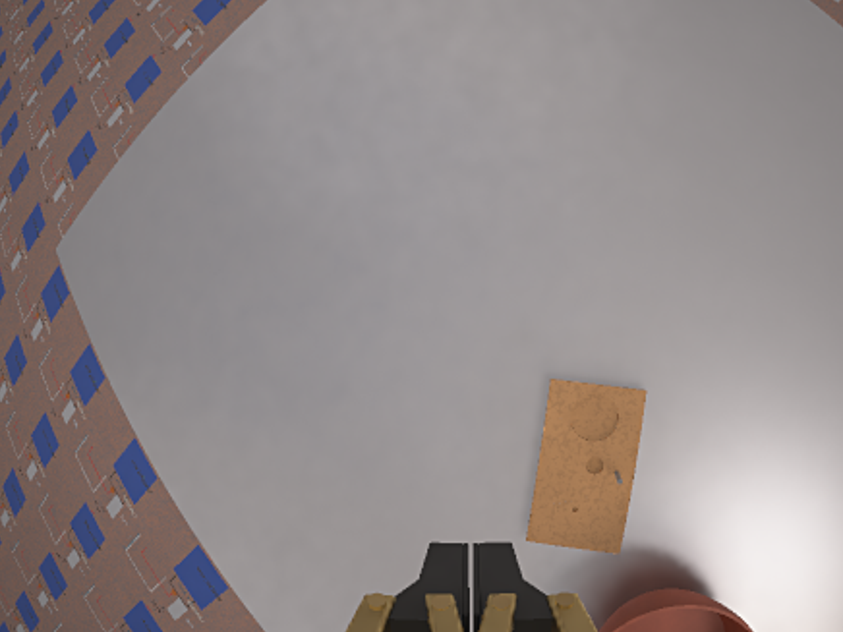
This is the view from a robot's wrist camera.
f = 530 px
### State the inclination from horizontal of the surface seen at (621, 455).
0°.

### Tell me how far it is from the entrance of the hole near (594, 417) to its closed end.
0.4 cm.

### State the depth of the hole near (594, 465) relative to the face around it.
0.6 cm.

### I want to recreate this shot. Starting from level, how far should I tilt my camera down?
71°.

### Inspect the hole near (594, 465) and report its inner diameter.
1.5 cm.

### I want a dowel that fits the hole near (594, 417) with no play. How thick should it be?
4.1 cm.

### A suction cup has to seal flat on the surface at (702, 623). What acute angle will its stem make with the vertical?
0°.

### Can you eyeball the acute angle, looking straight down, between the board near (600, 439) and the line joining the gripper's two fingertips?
82°.

